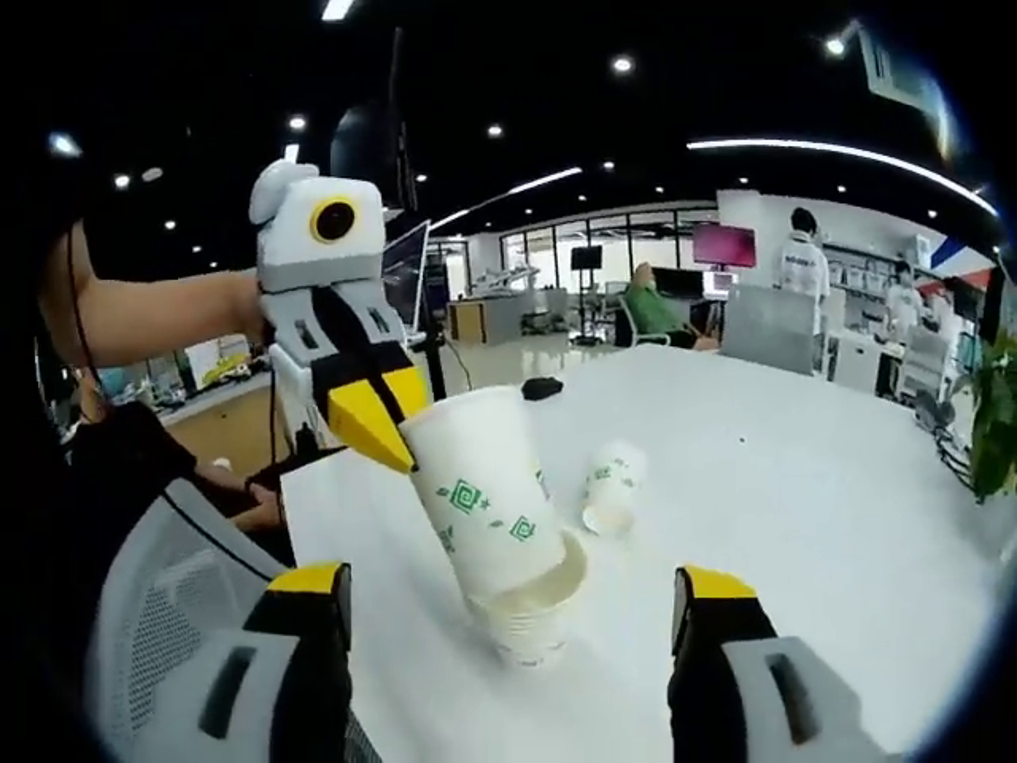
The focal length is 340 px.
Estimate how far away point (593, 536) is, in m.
0.32
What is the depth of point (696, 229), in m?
2.26
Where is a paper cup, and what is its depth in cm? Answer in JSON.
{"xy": [485, 501], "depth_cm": 13.6}
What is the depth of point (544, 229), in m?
5.19
